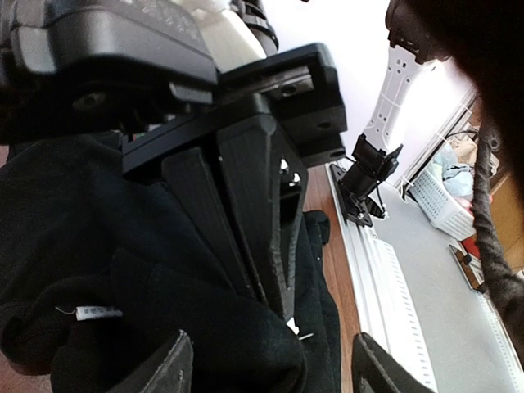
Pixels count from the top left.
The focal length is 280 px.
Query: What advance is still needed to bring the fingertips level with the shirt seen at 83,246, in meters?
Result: 0.111 m
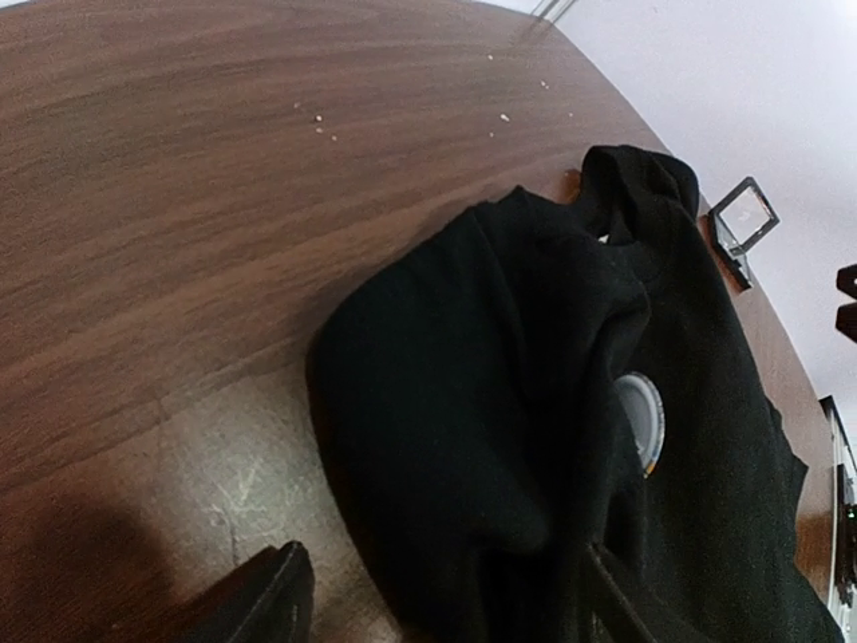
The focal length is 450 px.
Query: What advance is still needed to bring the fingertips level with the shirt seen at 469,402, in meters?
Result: 0.061 m
